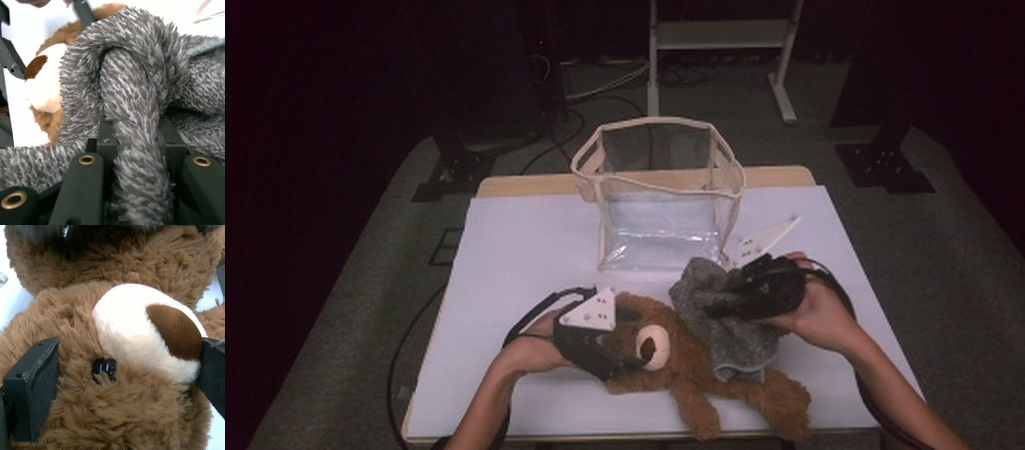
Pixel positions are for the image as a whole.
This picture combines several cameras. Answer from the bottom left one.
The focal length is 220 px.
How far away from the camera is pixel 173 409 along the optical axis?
0.082 m

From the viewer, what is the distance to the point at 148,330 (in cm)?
8.7

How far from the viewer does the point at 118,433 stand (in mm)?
77

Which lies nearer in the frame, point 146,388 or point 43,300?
point 146,388

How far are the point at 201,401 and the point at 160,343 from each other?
0.106 ft

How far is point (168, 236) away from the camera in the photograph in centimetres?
14.6

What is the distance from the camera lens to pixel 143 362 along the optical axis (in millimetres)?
85

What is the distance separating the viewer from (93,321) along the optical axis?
0.097 meters

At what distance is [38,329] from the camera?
10.2 centimetres

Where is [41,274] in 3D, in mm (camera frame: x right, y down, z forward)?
(-53, -47, 161)

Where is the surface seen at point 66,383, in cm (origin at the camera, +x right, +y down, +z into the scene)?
(-1.9, 1.9, 8.9)

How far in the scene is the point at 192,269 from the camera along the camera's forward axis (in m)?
0.153

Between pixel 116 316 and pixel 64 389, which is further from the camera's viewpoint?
pixel 116 316

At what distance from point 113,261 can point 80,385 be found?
0.095 metres

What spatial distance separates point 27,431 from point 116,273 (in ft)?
0.369

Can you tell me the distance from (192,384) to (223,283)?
1282 mm

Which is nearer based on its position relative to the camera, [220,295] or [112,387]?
[112,387]
